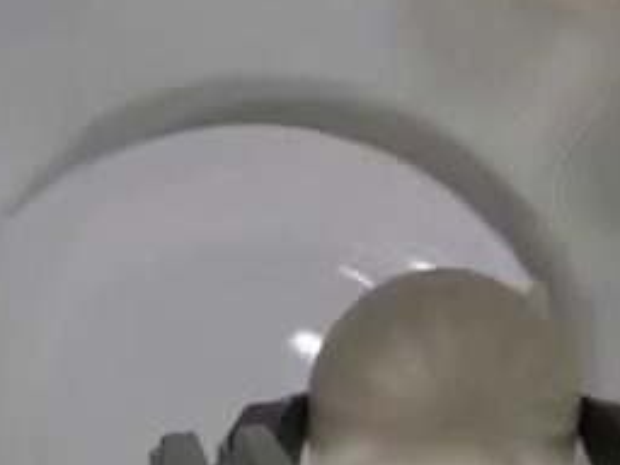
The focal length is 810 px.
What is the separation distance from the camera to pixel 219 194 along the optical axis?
0.379 m

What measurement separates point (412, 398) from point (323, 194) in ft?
0.592

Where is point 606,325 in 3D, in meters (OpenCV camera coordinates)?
(0.156, 0.049, 0.405)

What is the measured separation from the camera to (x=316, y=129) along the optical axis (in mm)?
390

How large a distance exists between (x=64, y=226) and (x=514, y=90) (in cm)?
22.2

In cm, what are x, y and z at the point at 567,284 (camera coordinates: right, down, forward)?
(13.4, 2.7, 40.2)

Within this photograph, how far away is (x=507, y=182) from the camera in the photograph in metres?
0.396

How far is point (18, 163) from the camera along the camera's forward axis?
38.7 centimetres

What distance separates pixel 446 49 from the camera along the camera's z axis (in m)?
0.389

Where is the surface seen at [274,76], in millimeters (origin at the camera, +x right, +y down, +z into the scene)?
(-15, -74, 387)

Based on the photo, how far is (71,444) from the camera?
1.311ft

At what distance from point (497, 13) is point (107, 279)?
0.226m

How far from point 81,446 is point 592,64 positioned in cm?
31.3

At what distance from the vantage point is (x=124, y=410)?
0.399 m

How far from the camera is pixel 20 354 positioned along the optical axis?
0.388 meters

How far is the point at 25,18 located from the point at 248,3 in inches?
3.94

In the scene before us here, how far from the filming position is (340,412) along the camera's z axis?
21.7cm

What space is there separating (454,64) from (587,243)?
114 mm
